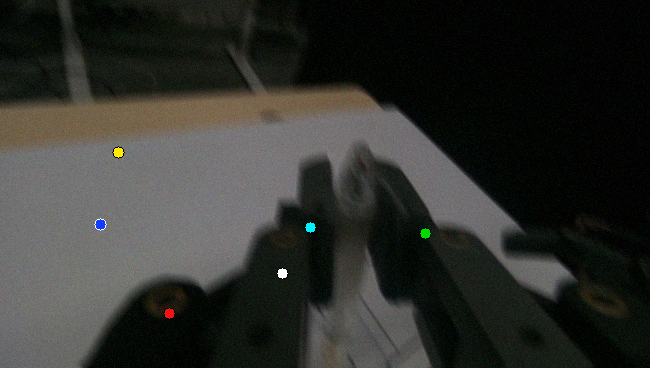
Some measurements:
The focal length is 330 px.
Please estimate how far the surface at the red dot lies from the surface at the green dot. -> approximately 2.1 in
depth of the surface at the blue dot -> approximately 11.7 in
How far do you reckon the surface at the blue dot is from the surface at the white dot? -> approximately 12.0 in
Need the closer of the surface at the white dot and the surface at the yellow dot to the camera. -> the surface at the white dot
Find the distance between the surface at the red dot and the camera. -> approximately 2.2 in
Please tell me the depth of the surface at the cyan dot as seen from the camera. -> approximately 3.2 in
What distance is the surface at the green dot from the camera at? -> approximately 2.9 in
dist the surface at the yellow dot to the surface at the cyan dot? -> approximately 14.0 in
